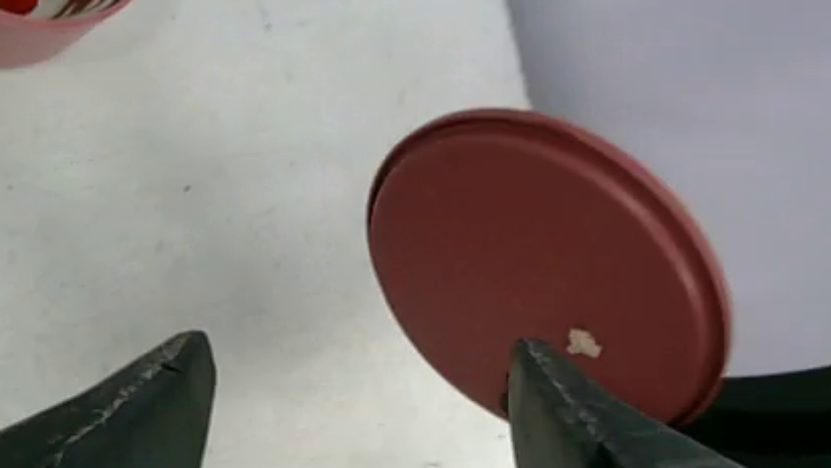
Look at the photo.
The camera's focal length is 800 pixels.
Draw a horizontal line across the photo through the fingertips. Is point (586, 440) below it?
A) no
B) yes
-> B)
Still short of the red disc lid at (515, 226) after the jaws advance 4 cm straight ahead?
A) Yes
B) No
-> A)
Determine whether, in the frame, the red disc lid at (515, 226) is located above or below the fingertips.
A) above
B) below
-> A)
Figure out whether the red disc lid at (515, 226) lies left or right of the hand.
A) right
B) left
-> A)
